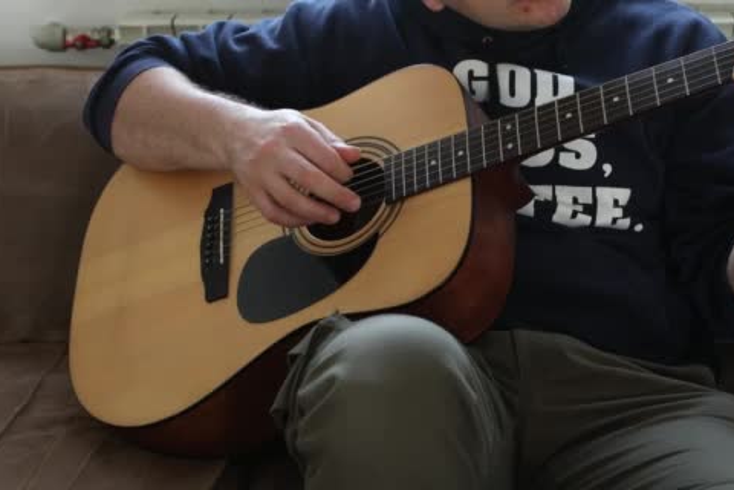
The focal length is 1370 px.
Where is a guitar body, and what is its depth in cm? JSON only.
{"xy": [266, 310], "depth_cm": 146.7}
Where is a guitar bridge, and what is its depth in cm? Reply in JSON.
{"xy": [216, 244], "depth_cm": 155.3}
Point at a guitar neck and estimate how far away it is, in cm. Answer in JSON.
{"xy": [558, 120], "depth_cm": 141.5}
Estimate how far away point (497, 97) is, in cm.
156.1
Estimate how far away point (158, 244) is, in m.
1.60
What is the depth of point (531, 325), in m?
1.52
